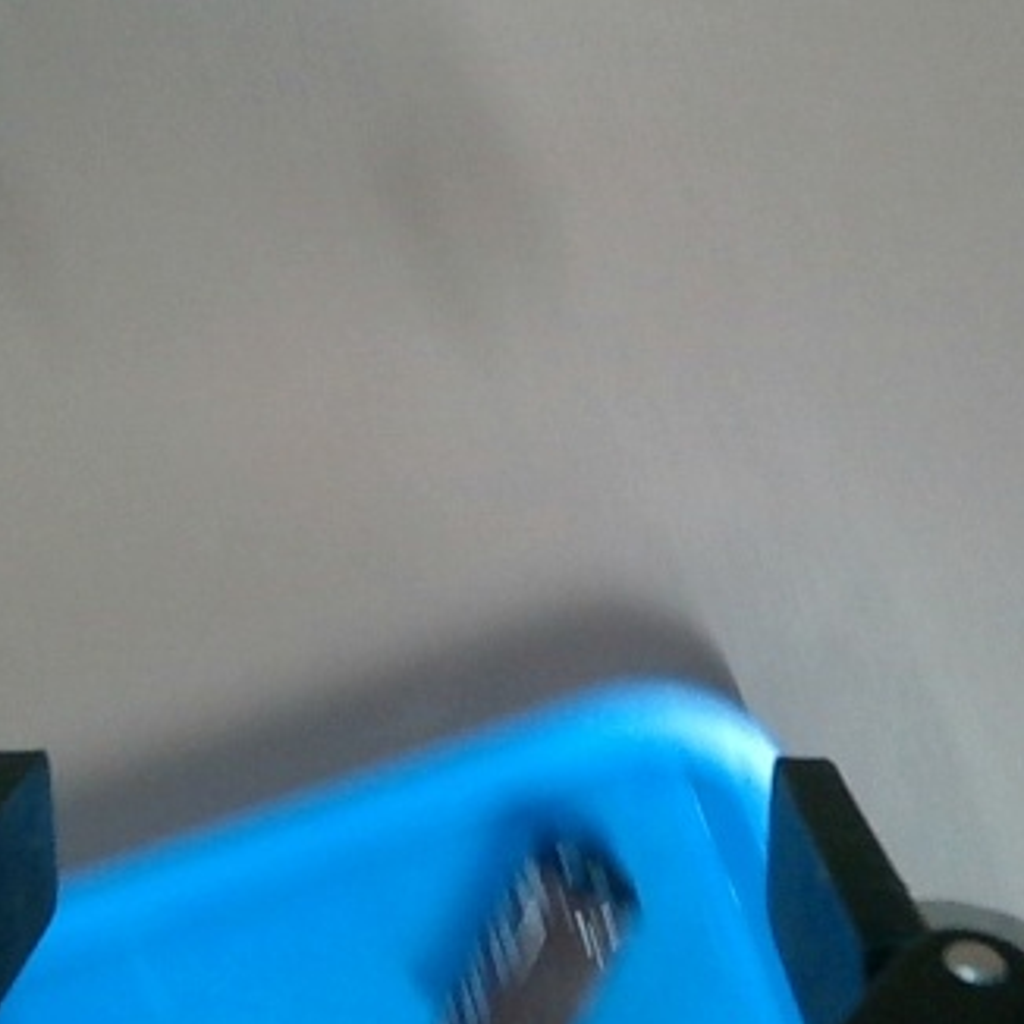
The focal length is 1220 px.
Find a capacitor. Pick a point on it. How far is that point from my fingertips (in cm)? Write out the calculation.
Where the fingertips would meet: pixel (411, 822), depth ≈ 16.4 cm
Capacitor: pixel (535, 994), depth ≈ 28.9 cm
Forward = object depth - fingertip depth = 28.9 - 16.4 = 12.5 cm
Right of the fingertips ≈ 2.2 cm
Down from the fingertips ≈ 8.9 cm
Straight-line distance = √(forward² + right² + down²) = √(12.5² + 2.2² + 8.9²) = 15.5 cm
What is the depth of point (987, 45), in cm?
28.5
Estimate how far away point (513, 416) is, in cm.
29.9
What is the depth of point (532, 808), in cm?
31.0
